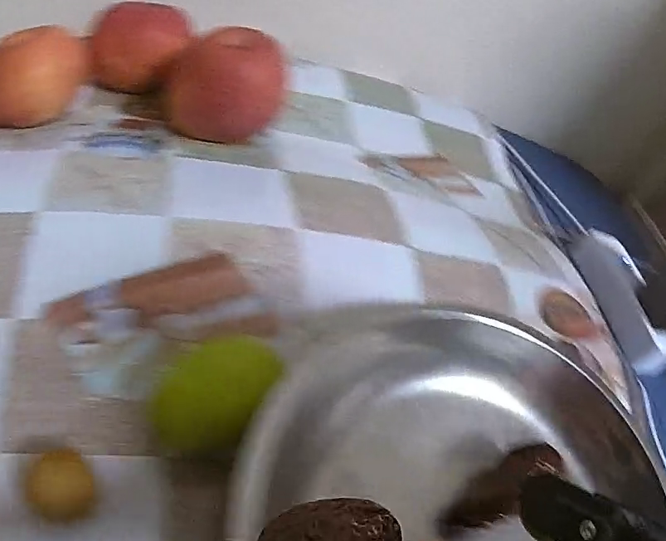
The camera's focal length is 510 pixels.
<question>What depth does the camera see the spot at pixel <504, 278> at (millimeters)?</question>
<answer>307</answer>
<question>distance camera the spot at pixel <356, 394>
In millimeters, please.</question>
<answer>206</answer>
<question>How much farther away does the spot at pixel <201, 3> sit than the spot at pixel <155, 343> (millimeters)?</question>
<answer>188</answer>
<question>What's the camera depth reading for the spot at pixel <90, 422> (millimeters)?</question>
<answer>170</answer>
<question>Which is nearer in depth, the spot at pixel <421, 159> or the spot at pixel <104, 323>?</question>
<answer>spot at pixel <104, 323></answer>
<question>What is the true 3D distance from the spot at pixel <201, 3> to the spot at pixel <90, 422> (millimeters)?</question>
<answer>366</answer>
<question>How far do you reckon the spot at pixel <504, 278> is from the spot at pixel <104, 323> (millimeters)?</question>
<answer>230</answer>
